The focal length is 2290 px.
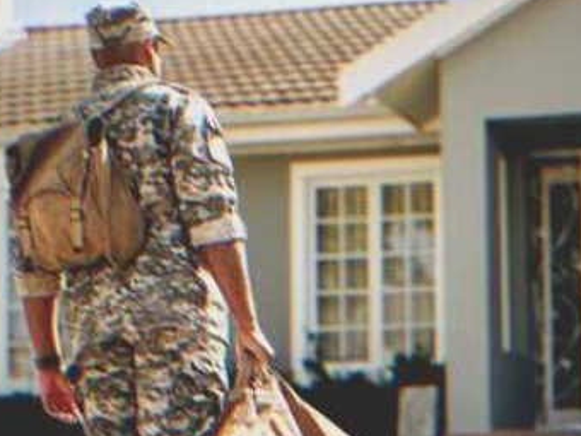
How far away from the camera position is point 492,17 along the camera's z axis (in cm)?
1634

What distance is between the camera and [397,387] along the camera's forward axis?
1772 cm

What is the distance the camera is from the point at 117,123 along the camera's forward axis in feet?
21.1

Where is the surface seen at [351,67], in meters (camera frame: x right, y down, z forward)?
(0.44, -1.09, 16.55)

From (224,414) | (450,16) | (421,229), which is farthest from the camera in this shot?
(421,229)

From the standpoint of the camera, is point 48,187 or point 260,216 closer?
point 48,187

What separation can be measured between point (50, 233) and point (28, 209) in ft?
0.34

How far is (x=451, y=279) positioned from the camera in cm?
1652

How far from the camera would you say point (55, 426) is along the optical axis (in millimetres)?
17287

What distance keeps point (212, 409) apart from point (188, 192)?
60 cm

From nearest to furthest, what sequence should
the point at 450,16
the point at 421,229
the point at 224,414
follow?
the point at 224,414 → the point at 450,16 → the point at 421,229

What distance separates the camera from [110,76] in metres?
6.56

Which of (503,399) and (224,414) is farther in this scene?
(503,399)

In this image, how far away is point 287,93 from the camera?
19299 millimetres

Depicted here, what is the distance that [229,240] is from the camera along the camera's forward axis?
20.7ft

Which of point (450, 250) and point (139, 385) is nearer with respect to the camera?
point (139, 385)

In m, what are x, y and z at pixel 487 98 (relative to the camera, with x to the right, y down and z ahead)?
(1.42, -0.86, 16.49)

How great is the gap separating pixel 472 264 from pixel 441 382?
173 centimetres

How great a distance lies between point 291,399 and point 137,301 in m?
0.54

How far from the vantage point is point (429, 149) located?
19013 mm

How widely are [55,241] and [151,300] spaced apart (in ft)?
1.17

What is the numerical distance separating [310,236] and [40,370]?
12.7 metres

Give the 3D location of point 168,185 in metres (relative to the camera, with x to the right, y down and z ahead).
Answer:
(-0.34, -0.09, 6.38)
